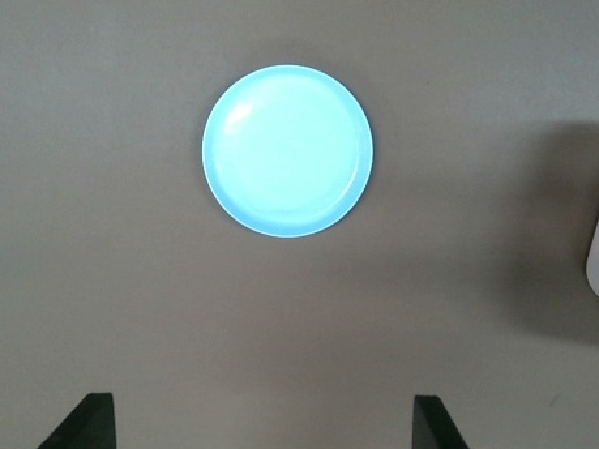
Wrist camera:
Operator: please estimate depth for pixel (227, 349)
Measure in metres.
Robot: 0.61 metres.
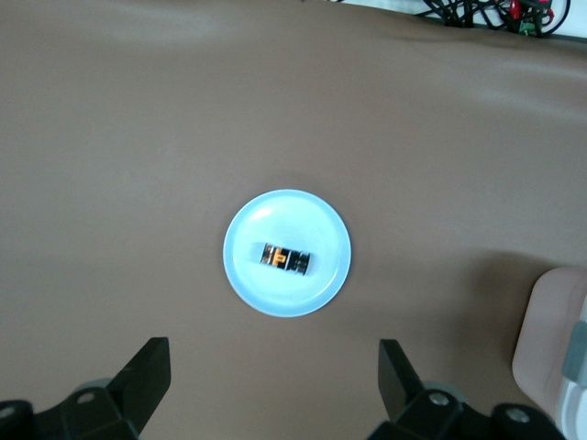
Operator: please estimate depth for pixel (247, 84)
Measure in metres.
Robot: 0.54 metres.
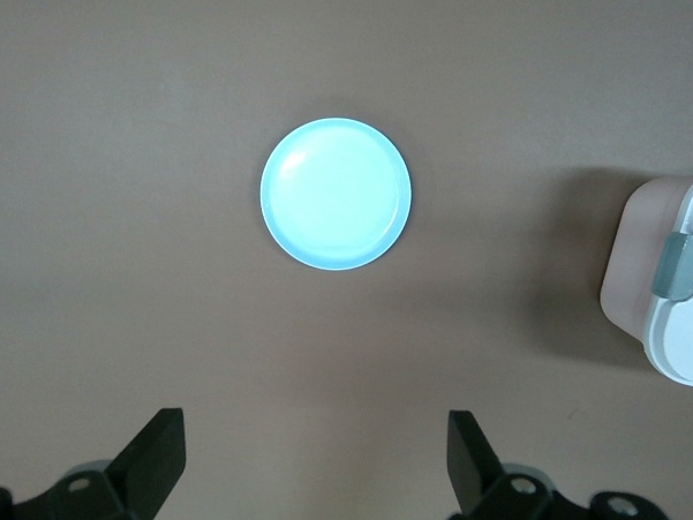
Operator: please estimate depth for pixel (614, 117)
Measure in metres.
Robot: 0.55 metres.
